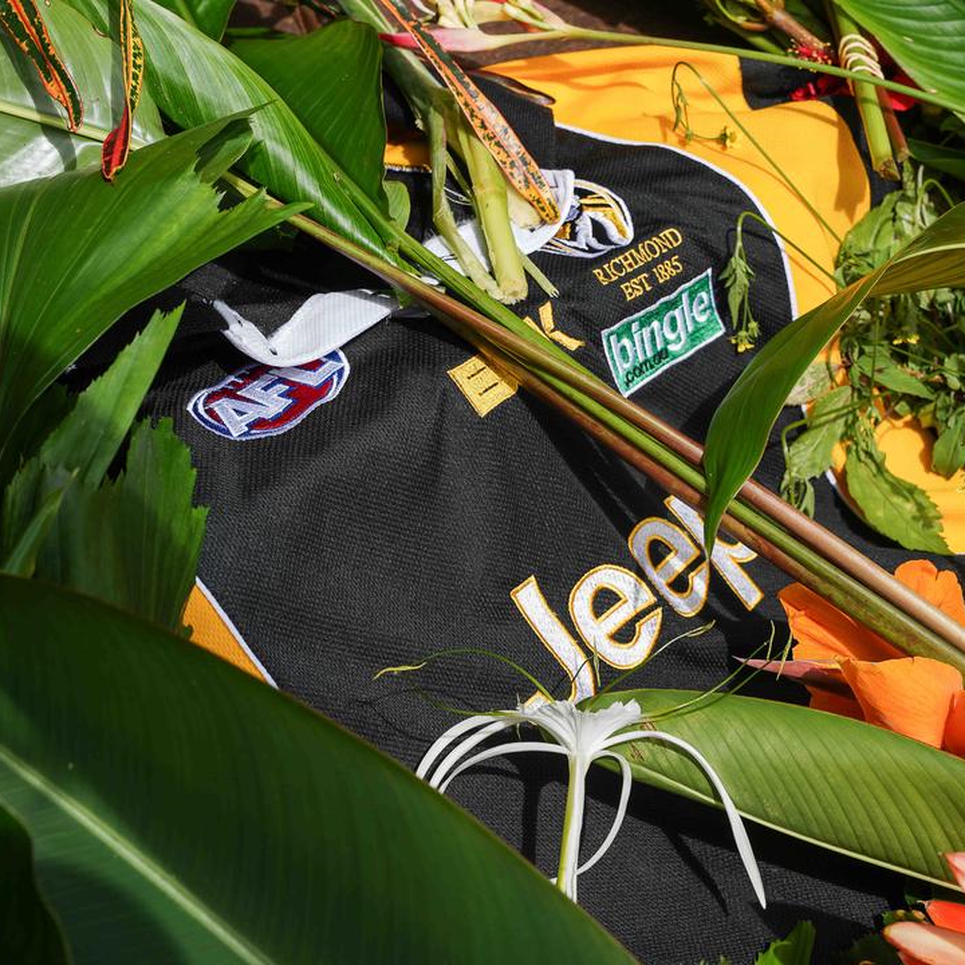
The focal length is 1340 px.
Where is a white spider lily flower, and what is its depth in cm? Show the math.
Position in the image: (581, 752)
Edge pixels: (451, 728), (743, 822)
Span in pixels = √((743 - 451)² + (822 - 728)²) = 307 px
True span ≈ 15.3 cm
Depth = focal length × true span / span in pixels = 1340 × 15.3 / 307 = 66.8 cm
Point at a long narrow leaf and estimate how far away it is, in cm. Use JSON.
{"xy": [912, 810], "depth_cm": 65.2}
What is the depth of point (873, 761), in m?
0.66
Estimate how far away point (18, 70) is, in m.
0.74
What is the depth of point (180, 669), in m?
0.44
